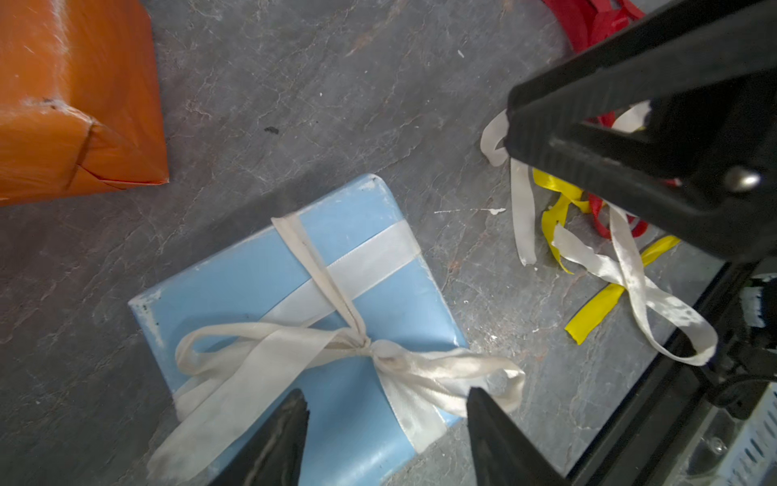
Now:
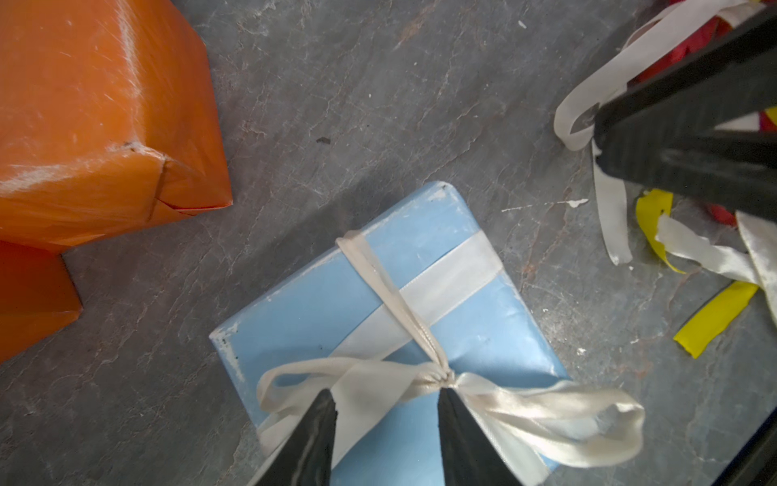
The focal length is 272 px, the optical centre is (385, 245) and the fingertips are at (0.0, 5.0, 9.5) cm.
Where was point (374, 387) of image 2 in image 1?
[292, 349]
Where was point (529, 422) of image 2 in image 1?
[431, 382]
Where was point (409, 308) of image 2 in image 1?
[334, 283]
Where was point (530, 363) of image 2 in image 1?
[437, 334]
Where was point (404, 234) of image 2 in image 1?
[335, 217]
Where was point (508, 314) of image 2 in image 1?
[422, 292]
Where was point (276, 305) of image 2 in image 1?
[204, 275]
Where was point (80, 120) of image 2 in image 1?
out of view
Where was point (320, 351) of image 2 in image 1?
[246, 319]
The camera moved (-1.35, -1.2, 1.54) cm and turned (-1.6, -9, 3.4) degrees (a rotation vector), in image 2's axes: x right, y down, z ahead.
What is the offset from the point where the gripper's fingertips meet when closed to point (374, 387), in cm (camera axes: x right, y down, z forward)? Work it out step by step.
Same point in image 1: (292, 349)
Lens distortion: small
Without the rotation = (292, 349) rotated by (1.6, 9, -3.4) degrees = (344, 340)
Shift in y = 340 - 387 = -47 px
Pixels from centre = 340 - 245 = 95 px
Depth = (focal length × move down - pixels from centre × move ahead) / shift = (272 × (-1.2) - 95 × 1.54) / (-47) = (-326.4 - 146.3) / (-47) = -472.7 / (-47) = 10.1 cm
Right of the camera ≈ -0.4 cm
Down from the camera ≈ 4.9 cm
Offset = (right, down, depth) - fingertips = (-0.4, 4.9, 10.1) - (0.0, 5.0, 9.5) = (-0.4, -0.1, 0.6) cm
Between the fingers? yes
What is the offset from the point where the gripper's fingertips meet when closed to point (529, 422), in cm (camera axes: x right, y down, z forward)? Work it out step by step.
Same point in image 1: (431, 382)
Lens distortion: small
Without the rotation = (431, 382) rotated by (1.6, 9, -3.4) degrees = (484, 374)
Shift in y = 374 - 422 = -48 px
Pixels from centre = 374 - 245 = 129 px
Depth = (focal length × move down - pixels from centre × move ahead) / shift = (272 × (-1.2) - 129 × 1.54) / (-48) = (-326.4 - 198.66) / (-48) = -525.06 / (-48) = 10.9 cm
Right of the camera ≈ 5.8 cm
Down from the camera ≈ 6.6 cm
Offset = (right, down, depth) - fingertips = (5.8, 6.6, 10.9) - (0.0, 5.0, 9.5) = (5.8, 1.6, 1.4) cm
Between the fingers? no
